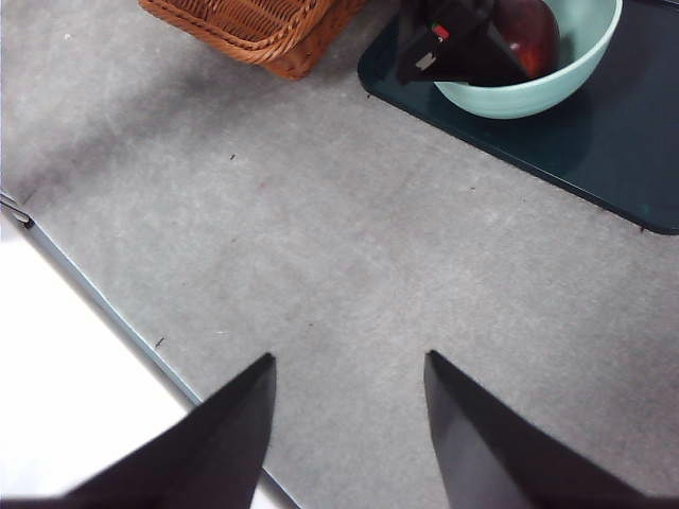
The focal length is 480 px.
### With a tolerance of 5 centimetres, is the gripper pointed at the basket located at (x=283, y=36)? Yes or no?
No.

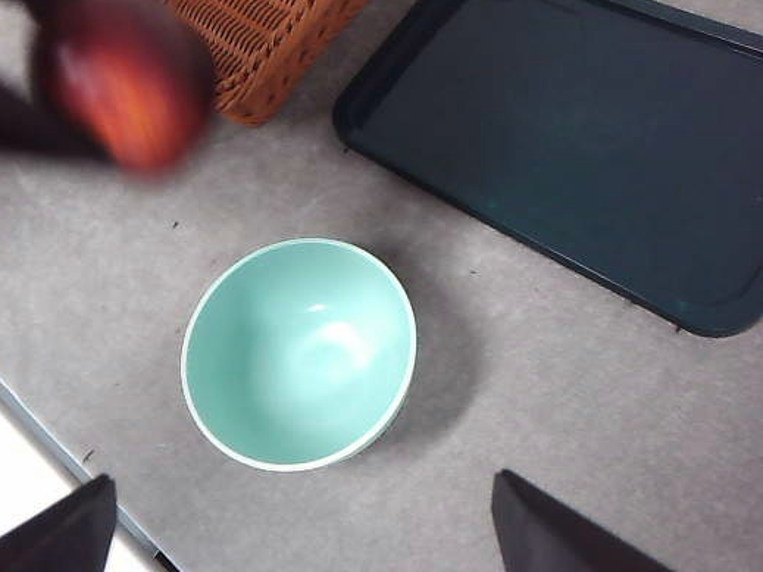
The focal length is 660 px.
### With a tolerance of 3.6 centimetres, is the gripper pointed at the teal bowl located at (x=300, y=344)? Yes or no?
No.

